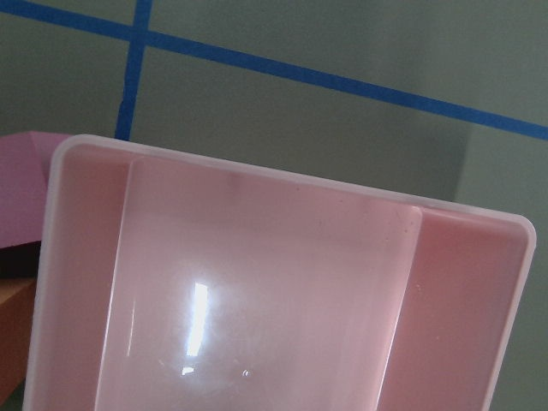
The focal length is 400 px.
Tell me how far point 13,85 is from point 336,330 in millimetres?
286

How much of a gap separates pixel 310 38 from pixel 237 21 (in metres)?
0.052

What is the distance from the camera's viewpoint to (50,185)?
0.576 feet

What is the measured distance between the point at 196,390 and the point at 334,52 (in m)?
0.269

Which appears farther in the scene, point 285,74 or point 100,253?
point 285,74

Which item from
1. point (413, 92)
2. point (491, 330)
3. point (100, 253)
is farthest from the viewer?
point (413, 92)

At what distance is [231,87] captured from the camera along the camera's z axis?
277 mm

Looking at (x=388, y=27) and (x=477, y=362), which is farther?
(x=388, y=27)

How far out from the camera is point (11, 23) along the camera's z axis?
25.4cm

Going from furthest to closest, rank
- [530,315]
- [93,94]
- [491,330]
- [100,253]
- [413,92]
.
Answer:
1. [530,315]
2. [413,92]
3. [93,94]
4. [100,253]
5. [491,330]

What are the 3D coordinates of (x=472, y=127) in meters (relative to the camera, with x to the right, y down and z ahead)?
(0.151, -0.059, 0.302)

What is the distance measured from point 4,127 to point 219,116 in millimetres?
143

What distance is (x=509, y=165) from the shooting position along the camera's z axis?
0.310m

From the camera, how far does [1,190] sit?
21.4 centimetres

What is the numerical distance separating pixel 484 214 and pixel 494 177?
12.7cm

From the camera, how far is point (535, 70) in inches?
11.85

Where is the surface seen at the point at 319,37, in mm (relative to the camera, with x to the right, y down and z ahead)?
(32, -118, 279)

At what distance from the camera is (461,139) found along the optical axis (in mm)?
302

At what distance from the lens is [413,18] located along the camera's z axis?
0.933ft

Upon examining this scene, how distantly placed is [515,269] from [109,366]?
0.902 ft

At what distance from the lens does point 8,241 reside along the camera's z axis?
216 millimetres

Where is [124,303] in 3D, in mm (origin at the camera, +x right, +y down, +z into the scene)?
(-107, 71, 283)

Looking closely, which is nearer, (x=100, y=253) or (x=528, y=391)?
(x=100, y=253)
